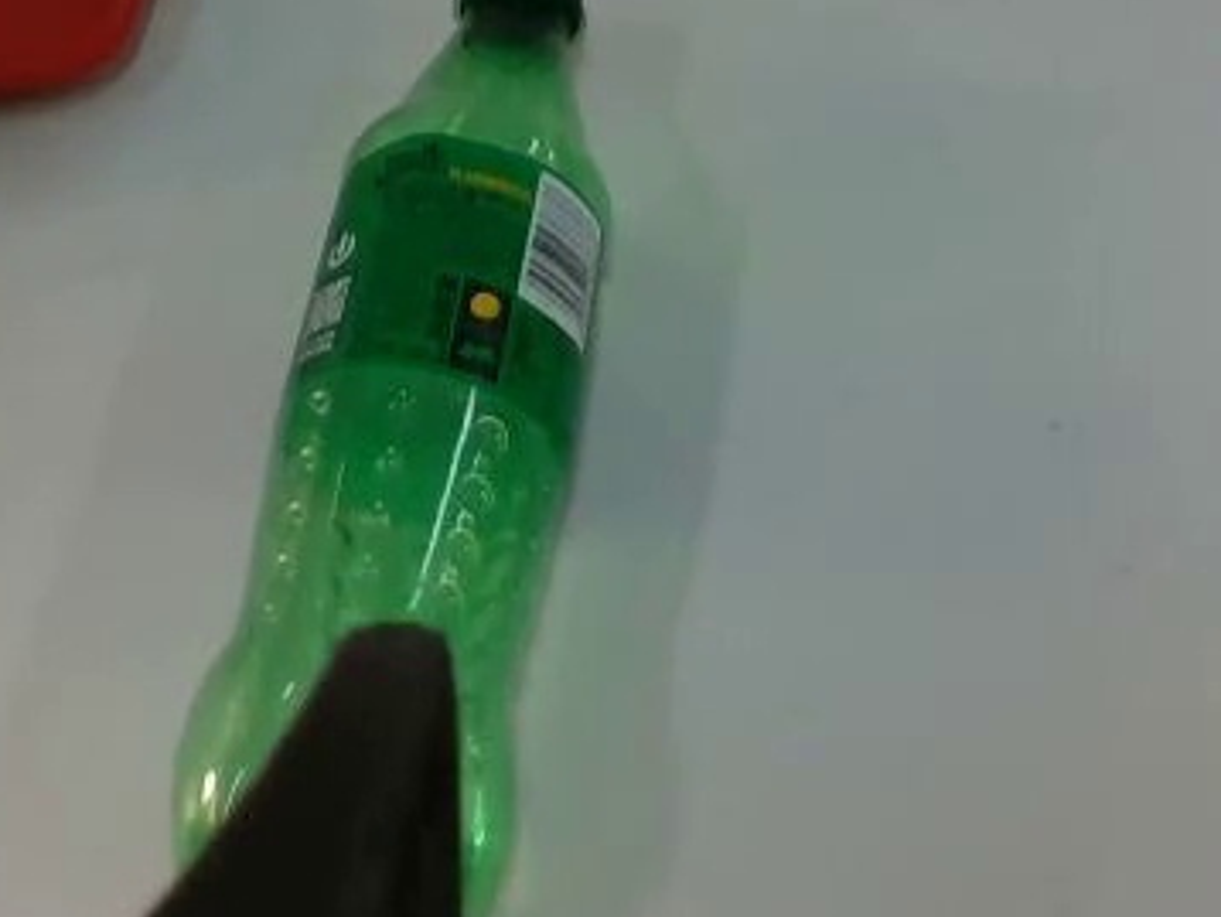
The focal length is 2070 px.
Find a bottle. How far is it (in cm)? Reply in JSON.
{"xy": [434, 390], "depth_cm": 40.0}
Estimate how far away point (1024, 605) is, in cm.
43.1
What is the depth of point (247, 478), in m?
0.459
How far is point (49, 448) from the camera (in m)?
0.467
